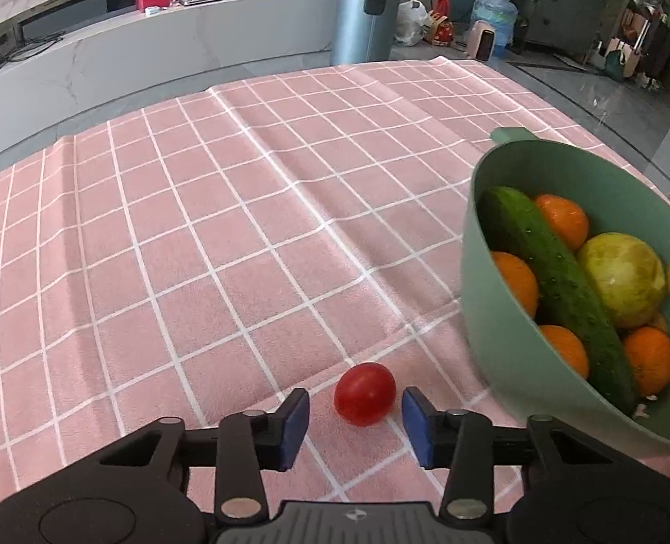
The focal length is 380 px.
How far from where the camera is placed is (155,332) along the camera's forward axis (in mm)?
188

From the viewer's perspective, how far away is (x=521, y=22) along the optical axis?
1.940 metres

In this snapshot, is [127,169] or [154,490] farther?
[127,169]

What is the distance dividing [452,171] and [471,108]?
157 millimetres

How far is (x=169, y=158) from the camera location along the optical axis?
11.27 inches

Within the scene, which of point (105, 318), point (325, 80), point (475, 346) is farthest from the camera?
point (325, 80)

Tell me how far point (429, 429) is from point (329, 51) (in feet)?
6.012

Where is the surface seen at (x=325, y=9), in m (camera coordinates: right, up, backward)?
(-0.056, 1.161, -1.406)

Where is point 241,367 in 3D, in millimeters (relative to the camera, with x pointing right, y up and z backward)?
(-46, -46, -180)

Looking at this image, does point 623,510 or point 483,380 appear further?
point 483,380

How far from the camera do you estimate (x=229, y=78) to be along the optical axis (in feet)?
4.359

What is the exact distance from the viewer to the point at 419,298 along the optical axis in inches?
8.47

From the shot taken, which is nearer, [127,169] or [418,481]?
[418,481]

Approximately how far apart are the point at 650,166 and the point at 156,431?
2149 millimetres

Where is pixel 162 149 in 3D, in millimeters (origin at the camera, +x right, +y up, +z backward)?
(-148, 107, -296)

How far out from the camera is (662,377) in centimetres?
15.6

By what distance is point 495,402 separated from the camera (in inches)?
6.95

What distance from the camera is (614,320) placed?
176 mm

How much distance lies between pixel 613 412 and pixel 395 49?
202.7 centimetres

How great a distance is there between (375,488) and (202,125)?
0.321 metres

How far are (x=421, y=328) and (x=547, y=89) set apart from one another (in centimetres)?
215.4

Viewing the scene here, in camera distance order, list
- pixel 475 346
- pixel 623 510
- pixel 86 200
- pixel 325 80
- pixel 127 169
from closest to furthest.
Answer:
pixel 623 510, pixel 475 346, pixel 86 200, pixel 127 169, pixel 325 80

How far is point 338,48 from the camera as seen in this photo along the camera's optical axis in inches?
54.27
